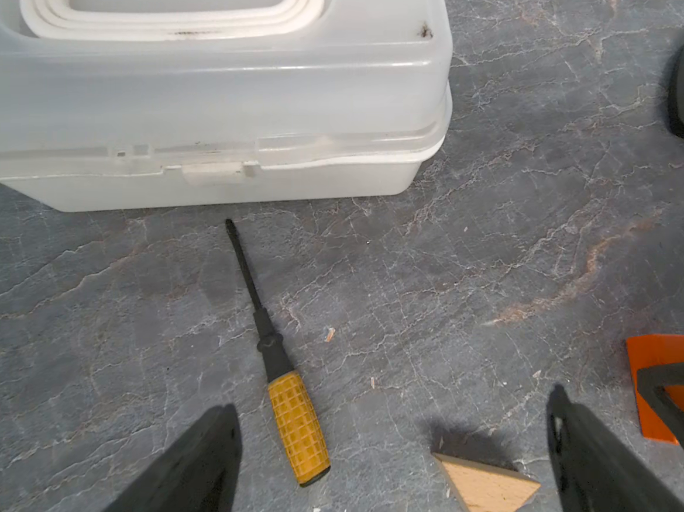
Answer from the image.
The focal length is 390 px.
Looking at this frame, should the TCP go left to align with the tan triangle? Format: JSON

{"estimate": false}

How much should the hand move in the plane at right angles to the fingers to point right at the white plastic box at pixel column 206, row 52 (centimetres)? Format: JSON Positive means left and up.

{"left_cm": 7.8, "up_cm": 7.0}

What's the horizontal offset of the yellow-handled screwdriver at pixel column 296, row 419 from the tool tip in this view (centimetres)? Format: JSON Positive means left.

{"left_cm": 5.2}

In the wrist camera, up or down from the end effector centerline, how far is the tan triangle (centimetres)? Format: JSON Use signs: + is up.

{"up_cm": -13.4}

